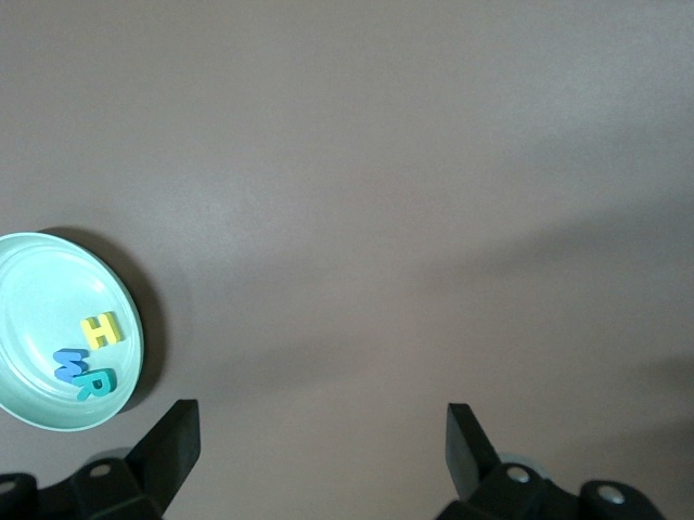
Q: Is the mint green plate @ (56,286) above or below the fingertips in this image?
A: above
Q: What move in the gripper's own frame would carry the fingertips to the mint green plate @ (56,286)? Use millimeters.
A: left by 280, up by 19, forward by 249
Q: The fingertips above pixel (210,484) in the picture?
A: yes
